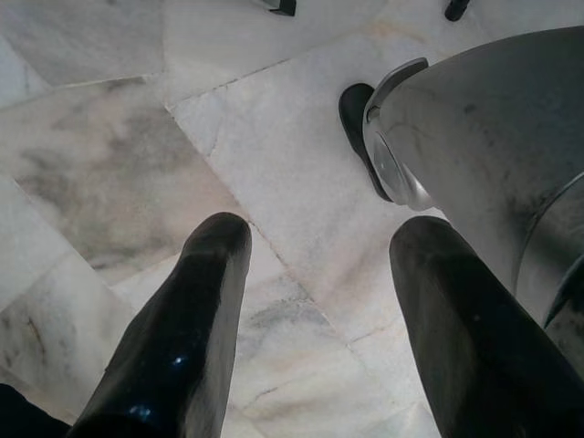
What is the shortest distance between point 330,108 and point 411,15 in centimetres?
16.7

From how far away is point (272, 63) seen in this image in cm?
53.6

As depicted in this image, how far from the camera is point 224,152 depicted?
575 mm

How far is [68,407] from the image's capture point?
0.734m

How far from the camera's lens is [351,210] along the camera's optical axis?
0.594 metres

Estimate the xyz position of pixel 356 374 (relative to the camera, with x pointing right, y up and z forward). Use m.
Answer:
(0.116, -0.286, 0.677)

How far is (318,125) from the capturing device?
561mm

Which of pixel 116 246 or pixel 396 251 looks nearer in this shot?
pixel 396 251

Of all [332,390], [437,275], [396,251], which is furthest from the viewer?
[332,390]

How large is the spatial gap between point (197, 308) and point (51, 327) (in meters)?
0.779

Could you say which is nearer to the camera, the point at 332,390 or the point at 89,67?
the point at 89,67

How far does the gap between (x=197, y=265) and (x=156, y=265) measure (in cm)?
60.5

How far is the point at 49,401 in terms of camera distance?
0.732 metres

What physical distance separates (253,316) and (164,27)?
47.9cm

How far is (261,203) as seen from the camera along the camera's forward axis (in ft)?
1.957

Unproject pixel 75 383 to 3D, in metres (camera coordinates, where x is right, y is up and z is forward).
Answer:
(-0.429, -0.323, 0.715)

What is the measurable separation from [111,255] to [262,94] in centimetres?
37.2

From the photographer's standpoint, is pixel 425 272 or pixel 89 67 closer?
pixel 425 272

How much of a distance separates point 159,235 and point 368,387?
0.468 m

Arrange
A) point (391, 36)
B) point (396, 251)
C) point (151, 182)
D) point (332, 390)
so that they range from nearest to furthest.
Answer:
point (396, 251) → point (391, 36) → point (151, 182) → point (332, 390)

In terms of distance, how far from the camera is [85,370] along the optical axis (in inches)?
27.72

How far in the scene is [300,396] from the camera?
0.697m

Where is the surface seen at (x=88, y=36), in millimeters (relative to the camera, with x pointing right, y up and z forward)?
(-298, 267, 530)
